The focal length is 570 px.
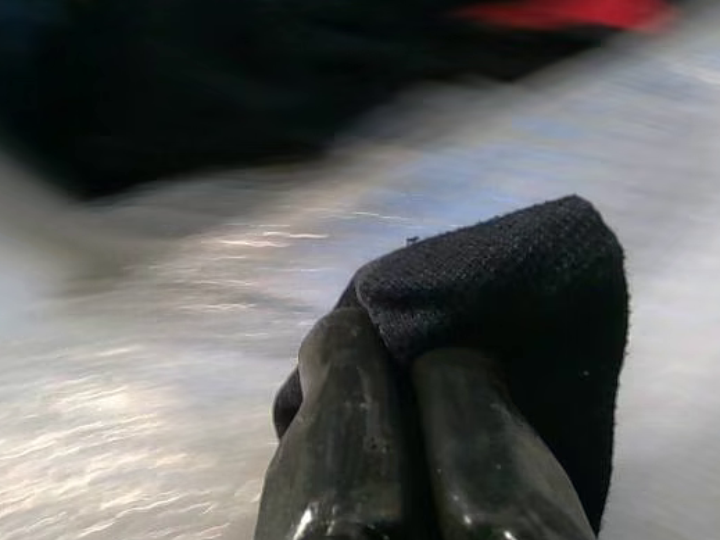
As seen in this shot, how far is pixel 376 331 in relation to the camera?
82mm

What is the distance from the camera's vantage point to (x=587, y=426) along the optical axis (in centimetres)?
9.5

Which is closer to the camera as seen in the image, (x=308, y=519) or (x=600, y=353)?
(x=308, y=519)

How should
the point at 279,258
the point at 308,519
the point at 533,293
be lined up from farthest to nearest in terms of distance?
the point at 279,258, the point at 533,293, the point at 308,519

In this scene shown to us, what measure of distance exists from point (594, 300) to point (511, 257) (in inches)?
0.61

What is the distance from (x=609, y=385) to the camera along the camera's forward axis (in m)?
0.094

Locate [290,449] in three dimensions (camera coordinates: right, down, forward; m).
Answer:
(-0.008, 0.021, 0.064)

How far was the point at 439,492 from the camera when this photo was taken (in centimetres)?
6.0

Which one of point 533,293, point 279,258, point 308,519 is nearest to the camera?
point 308,519

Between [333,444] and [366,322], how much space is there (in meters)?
0.026

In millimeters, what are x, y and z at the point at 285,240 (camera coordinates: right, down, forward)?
(-28, -11, 209)

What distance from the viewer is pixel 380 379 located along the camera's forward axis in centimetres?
7.1

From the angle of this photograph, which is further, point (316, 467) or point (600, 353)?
point (600, 353)

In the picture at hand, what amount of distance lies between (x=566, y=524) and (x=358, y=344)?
0.033 meters

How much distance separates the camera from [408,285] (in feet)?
0.270

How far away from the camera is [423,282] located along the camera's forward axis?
0.082m

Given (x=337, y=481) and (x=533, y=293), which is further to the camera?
(x=533, y=293)

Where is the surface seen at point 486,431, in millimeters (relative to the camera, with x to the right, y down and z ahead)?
(14, 18, 63)

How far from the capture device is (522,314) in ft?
0.272

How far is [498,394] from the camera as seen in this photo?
0.230ft

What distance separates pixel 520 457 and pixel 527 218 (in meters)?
0.039

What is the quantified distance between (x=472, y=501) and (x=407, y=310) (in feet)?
0.099
